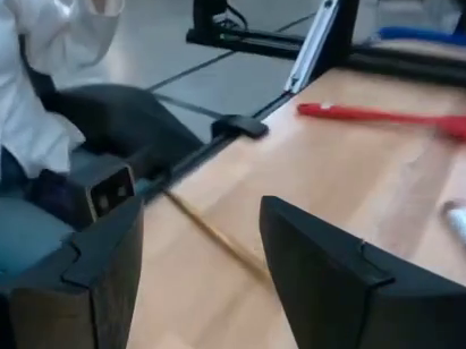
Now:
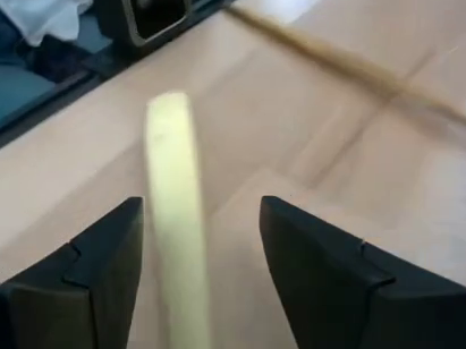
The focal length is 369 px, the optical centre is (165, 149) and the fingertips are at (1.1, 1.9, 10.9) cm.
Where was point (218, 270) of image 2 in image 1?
out of view
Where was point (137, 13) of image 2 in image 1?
[99, 211]
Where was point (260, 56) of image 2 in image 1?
[186, 236]
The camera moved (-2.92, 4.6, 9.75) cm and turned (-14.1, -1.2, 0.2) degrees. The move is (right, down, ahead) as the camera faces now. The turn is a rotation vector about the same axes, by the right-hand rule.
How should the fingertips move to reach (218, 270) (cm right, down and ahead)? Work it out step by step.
In image 1: out of view, so can't triangulate
Depth ≈ 11.4 cm
Right of the camera = (x − centre x) × depth / focal length = (218 − 165) × 11.4 / 369 = 1.6 cm
Down from the camera = (y − centre y) × depth / focal length = (270 − 149) × 11.4 / 369 = 3.7 cm
Offset = (right, down, depth) − fingertips = (1.6, 3.7, 11.4) − (1.1, 1.9, 10.9) = (0.5, 1.8, 0.5) cm
Between the fingers? no
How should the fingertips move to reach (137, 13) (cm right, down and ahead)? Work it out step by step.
In image 1: (99, 211)
Lens distortion: small
With the camera's turn undone = (99, 211) rotated by (14.1, 1.2, -0.2) degrees = (108, 120)
Parallax in y = 120 − 13 = 107 px
Pixels from centre = 120 − 149 = -29 px
Depth = (focal length × move down − pixels from centre × move ahead) / parallax = (369 × 4.6 − (-29) × 9.75) / 107 = (1697.4 − (-282.75)) / 107 = 1980.15 / 107 = 18.5 cm
Right of the camera = (x − centre x) × depth / focal length = (137 − 165) × 18.5 / 369 = -1.4 cm
Down from the camera = (y − centre y) × depth / focal length = (13 − 149) × 18.5 / 369 = -6.8 cm
Offset = (right, down, depth) − fingertips = (-1.4, -6.8, 18.5) − (1.1, 1.9, 10.9) = (-2.5, -8.7, 7.6) cm
Between the fingers? no
